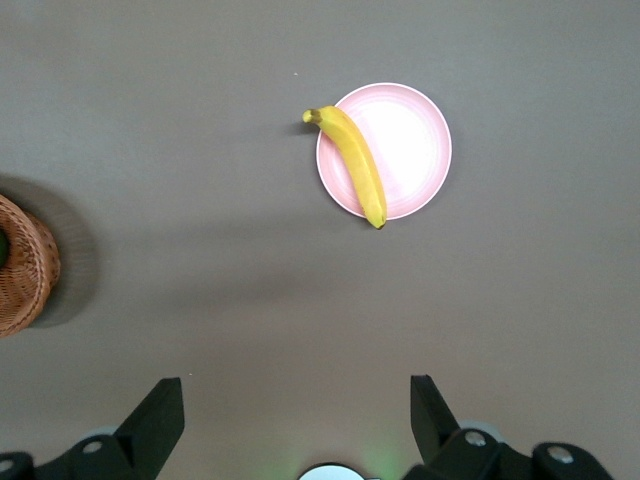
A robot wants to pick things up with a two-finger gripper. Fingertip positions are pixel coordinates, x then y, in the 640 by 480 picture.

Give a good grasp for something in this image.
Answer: [[319, 181], [376, 161]]

